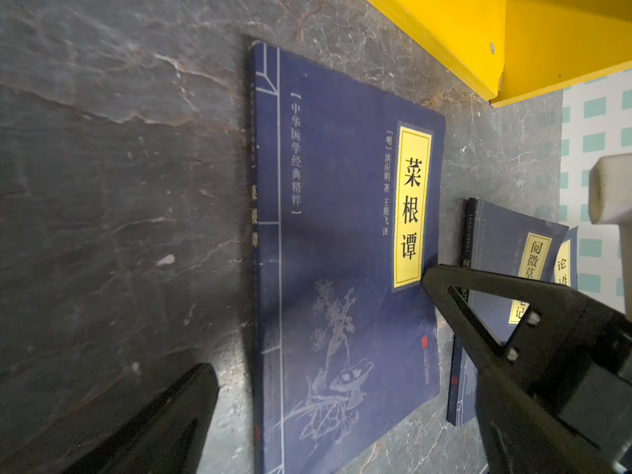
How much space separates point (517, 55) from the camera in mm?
230

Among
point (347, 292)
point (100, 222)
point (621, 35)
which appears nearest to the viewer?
point (100, 222)

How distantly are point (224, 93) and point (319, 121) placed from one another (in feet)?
0.134

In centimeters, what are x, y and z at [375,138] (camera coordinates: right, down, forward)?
(3.4, -5.1, 14.2)

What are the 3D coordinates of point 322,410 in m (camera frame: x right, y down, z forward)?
(0.004, 0.080, 0.134)

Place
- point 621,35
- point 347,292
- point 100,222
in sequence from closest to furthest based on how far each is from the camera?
point 100,222, point 347,292, point 621,35

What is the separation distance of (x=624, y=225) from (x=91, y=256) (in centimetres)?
22.5

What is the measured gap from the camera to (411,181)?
0.161m

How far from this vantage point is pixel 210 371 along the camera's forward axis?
0.099m

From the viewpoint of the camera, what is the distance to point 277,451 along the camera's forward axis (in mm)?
121

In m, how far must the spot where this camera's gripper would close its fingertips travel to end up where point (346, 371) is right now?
0.050

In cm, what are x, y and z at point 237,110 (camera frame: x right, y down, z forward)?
(-3.2, -4.9, 11.2)

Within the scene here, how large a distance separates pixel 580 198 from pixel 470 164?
16.13 inches

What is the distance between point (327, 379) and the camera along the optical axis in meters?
0.135

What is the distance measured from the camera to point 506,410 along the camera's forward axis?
0.235 feet

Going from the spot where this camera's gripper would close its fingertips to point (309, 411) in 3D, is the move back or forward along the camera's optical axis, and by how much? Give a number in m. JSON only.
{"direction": "forward", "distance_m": 0.035}

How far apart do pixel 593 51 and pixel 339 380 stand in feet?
0.991

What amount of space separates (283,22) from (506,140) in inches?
11.11

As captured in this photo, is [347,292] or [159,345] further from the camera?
[347,292]

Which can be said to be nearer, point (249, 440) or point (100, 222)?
point (100, 222)

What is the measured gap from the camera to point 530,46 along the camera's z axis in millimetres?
222

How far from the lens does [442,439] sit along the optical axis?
216 millimetres

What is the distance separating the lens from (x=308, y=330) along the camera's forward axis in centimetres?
12.6

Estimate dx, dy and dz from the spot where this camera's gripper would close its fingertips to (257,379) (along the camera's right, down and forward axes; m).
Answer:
(-0.034, 0.008, 0.023)

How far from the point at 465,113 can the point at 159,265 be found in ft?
0.824

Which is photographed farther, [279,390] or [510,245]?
[510,245]

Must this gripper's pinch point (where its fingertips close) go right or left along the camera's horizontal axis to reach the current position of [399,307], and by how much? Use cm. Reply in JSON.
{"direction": "right", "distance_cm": 4.3}
